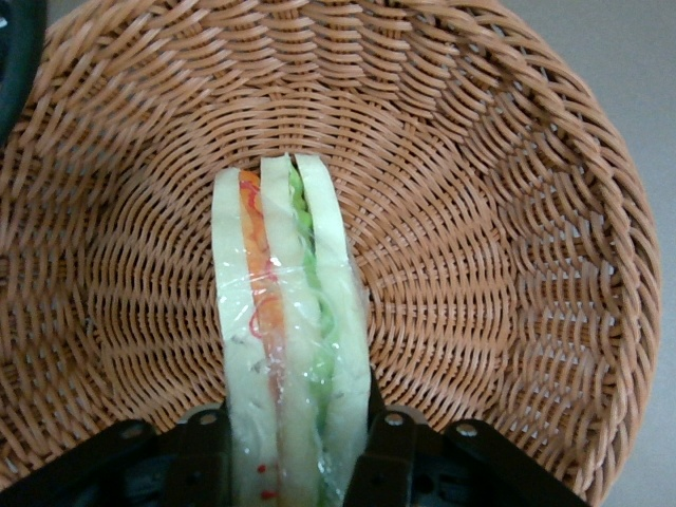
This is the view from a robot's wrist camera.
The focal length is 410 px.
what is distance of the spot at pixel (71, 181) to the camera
Around 7.3 in
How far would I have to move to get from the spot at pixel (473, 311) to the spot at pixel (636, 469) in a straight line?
Around 5.3 in
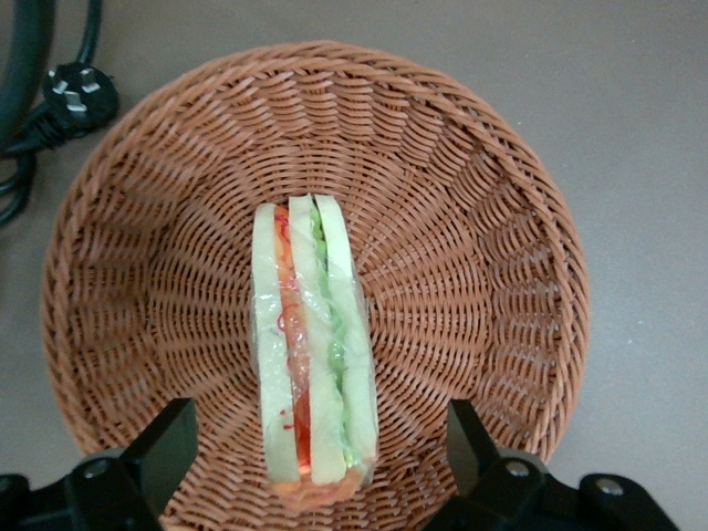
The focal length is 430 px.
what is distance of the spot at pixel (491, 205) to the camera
Around 9.4 in
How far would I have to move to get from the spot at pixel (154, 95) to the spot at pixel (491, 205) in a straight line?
Around 7.4 in
